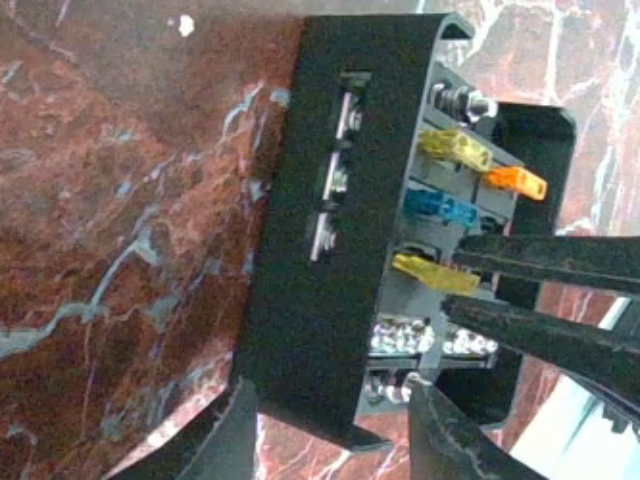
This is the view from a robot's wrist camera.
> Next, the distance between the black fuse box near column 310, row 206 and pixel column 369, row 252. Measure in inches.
Looks like 0.7 inches.
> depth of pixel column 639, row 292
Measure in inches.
Somewhere near 5.0 inches.
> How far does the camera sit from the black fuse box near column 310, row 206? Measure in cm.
It's 15.2 centimeters away.
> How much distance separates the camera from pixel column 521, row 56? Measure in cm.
Approximately 24.6 centimeters.
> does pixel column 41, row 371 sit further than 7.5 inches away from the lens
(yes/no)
no
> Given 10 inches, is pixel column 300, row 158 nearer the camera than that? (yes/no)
yes
